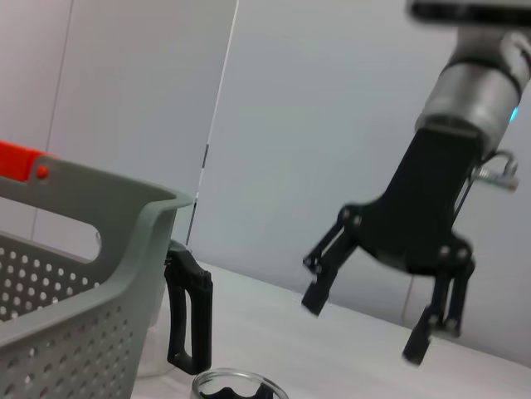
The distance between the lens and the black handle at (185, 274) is 17.7 inches.
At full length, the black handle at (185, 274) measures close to 4.3 inches.
